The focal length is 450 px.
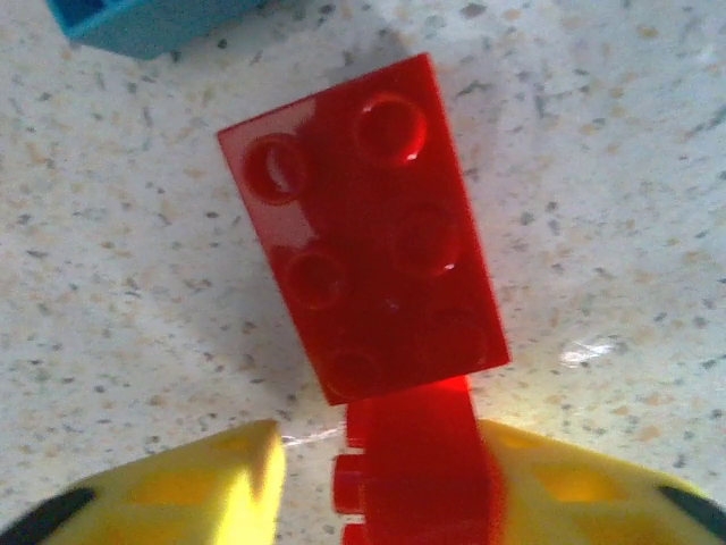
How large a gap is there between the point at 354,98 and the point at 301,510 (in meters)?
0.097

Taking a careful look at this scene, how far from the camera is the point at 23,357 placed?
0.334 ft

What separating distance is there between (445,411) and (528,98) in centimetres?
5.6

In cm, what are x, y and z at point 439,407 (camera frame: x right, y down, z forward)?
(1.4, 2.4, 8.0)

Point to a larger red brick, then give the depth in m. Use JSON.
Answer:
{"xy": [363, 284], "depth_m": 0.064}

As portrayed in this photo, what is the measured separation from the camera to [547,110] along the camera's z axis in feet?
0.247

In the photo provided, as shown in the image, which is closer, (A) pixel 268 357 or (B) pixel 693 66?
(B) pixel 693 66

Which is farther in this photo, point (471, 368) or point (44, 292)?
point (44, 292)

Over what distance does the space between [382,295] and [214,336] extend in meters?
0.048

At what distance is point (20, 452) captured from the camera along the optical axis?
0.112 metres

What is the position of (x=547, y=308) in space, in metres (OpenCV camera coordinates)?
(0.036, 0.006, 0.087)

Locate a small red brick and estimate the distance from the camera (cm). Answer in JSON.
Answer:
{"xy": [414, 466], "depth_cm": 6.9}

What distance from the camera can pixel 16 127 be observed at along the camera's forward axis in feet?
0.277

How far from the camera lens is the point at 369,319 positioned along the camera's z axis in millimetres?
66

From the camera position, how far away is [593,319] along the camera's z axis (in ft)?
0.285

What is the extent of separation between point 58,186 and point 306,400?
6.7cm

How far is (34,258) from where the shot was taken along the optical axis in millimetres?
93

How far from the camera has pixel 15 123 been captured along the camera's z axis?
8.4 centimetres

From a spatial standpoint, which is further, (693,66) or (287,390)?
(287,390)
